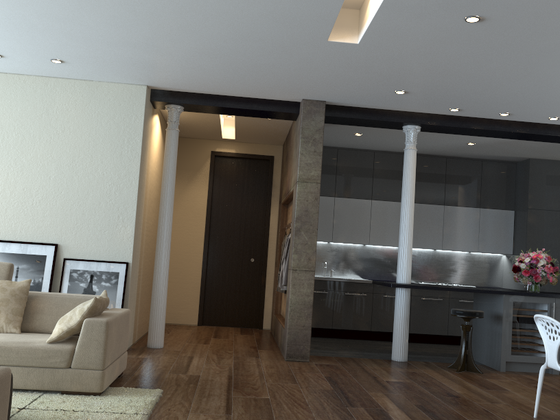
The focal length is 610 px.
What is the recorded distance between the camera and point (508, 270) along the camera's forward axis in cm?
1002

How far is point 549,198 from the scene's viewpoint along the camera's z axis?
954 centimetres

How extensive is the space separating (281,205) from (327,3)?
17.0ft

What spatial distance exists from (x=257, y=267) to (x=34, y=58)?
4.87 m

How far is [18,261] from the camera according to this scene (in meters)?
6.64

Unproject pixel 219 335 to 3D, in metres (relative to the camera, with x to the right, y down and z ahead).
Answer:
(-0.87, 1.79, 8.67)

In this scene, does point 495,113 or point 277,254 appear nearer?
point 495,113

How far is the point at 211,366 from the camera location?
20.3 feet

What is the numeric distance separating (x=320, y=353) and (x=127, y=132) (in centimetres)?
351

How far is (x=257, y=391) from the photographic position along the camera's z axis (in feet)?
16.8

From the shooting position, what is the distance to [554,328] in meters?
4.62

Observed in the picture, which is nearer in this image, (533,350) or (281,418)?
(281,418)

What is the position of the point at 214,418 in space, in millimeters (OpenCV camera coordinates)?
(-451, 1440, 4177)

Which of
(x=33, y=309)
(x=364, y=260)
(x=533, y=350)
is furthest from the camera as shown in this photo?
(x=364, y=260)

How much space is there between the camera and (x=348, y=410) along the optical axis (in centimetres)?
468

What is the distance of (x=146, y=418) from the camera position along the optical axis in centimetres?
401

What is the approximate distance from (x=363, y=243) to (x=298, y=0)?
578 centimetres

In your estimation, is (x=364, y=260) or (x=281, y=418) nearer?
(x=281, y=418)

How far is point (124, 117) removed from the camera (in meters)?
6.90

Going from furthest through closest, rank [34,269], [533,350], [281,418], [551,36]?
[533,350] → [34,269] → [551,36] → [281,418]

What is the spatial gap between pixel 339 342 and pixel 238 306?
6.27 ft

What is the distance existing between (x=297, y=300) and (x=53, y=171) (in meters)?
3.07

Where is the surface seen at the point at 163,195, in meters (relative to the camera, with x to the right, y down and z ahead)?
(-1.39, -0.18, 7.28)
